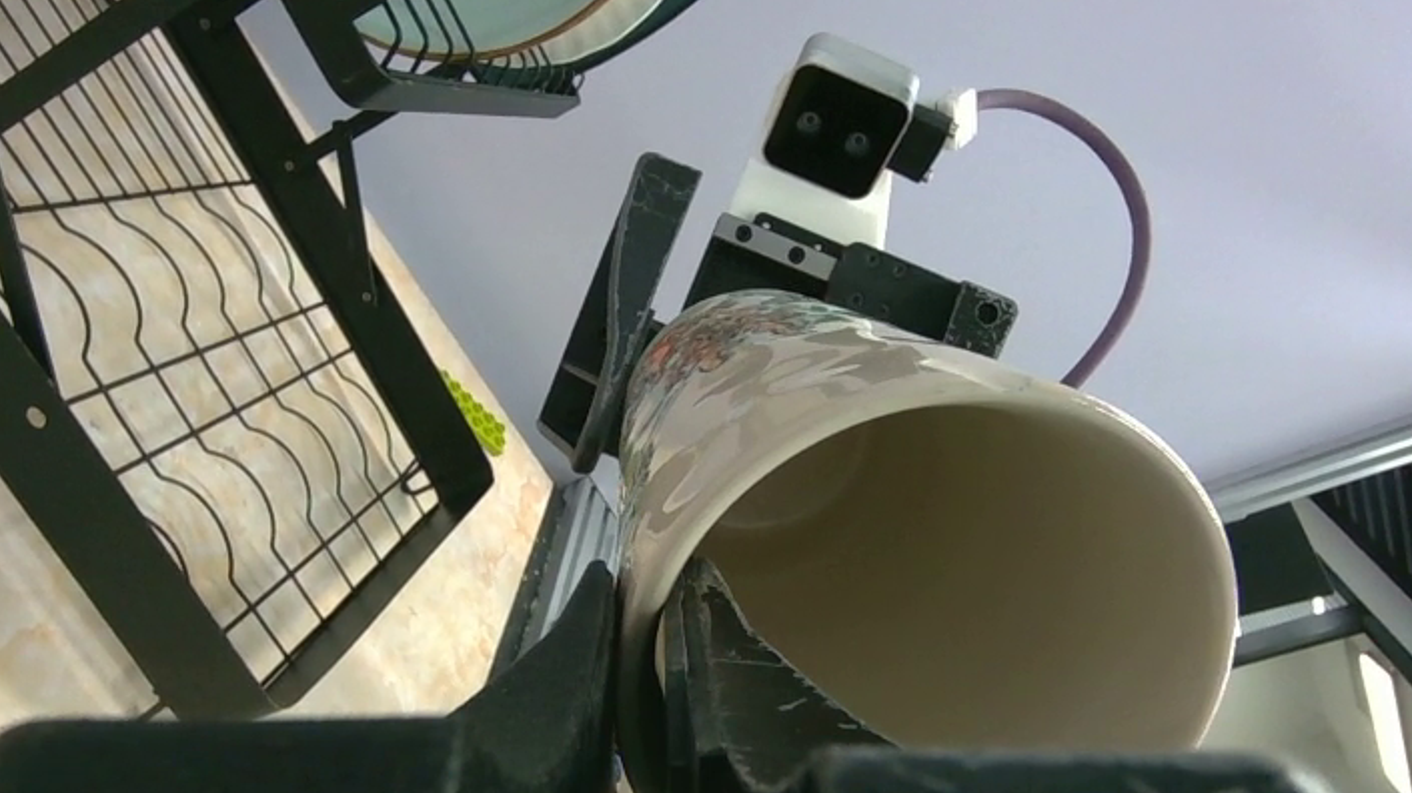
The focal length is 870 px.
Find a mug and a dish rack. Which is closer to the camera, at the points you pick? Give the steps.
Mug: at (950, 523), depth ≈ 18.4 cm
Dish rack: at (59, 177), depth ≈ 44.3 cm
Compare the depths: 18.4 < 44.3
Answer: mug
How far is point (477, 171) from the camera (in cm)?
78.2
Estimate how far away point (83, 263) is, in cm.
45.3
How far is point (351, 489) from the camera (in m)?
0.584
